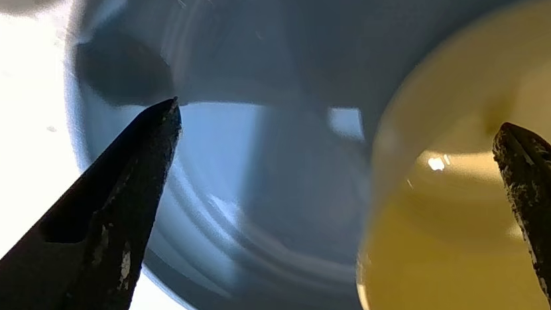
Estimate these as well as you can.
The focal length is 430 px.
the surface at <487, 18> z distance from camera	124 mm
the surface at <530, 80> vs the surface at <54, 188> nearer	the surface at <530, 80>
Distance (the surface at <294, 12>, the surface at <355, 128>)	46 mm
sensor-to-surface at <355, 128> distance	147 mm
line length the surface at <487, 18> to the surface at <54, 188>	161 mm
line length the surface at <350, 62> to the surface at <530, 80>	59 mm
